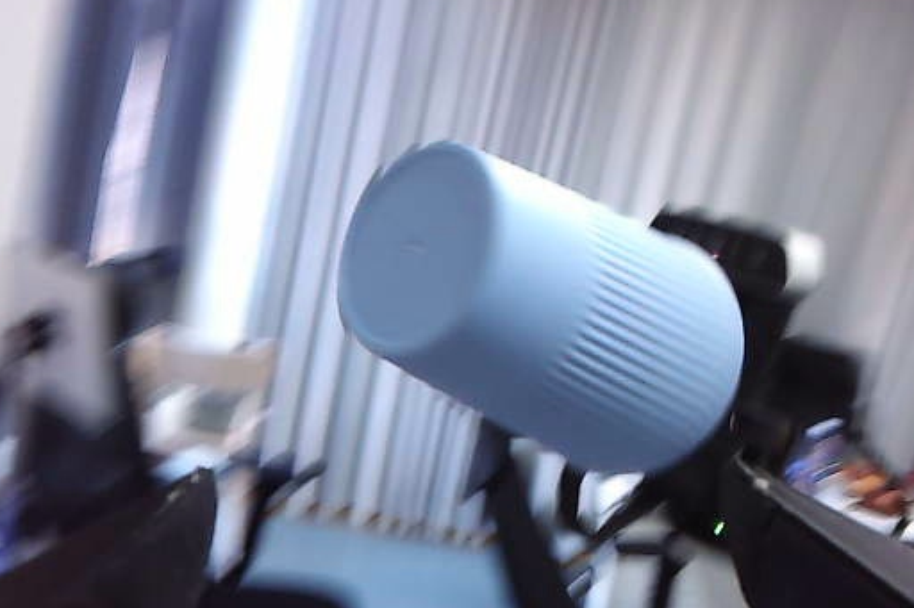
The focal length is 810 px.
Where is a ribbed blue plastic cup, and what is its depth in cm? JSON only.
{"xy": [577, 325], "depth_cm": 23.3}
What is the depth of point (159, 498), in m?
0.115
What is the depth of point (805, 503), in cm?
11.4
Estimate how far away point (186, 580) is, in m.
0.119
